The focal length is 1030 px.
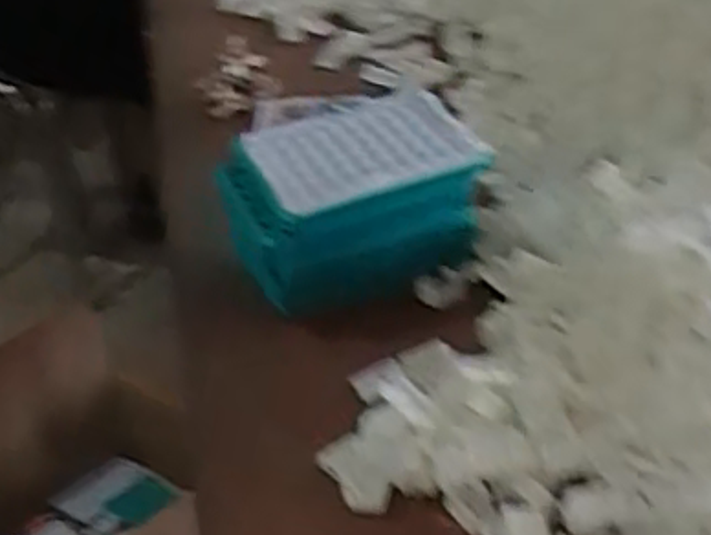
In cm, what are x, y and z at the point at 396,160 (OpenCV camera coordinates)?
(2.5, -6.4, 62.3)

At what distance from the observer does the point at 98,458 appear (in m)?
1.534

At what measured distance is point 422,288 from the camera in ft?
2.079

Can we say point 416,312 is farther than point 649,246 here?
Yes

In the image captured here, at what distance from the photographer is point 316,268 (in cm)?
62.2

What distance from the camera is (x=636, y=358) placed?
0.516 m

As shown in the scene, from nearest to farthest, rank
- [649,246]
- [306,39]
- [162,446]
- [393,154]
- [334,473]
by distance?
1. [334,473]
2. [649,246]
3. [393,154]
4. [306,39]
5. [162,446]

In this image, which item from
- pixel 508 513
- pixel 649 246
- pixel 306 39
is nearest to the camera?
pixel 508 513

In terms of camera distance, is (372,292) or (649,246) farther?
(372,292)

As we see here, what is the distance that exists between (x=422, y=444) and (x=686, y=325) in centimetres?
15.0

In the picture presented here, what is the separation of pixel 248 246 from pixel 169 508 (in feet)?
3.022

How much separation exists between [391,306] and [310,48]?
493 millimetres

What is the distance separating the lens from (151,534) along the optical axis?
144.8 cm

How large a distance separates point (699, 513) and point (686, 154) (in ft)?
0.921

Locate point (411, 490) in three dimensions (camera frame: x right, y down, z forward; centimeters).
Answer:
(2.7, 10.7, 48.6)

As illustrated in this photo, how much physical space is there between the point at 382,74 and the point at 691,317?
1.598 ft

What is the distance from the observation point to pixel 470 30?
1.048 m

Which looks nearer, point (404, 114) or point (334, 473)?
point (334, 473)

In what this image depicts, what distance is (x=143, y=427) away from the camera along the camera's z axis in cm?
153.9

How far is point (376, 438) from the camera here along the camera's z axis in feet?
1.675

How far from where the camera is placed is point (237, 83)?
0.951 m

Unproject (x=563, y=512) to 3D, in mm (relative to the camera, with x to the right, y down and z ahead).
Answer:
(92, 108, 448)

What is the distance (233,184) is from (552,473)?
28.9 centimetres
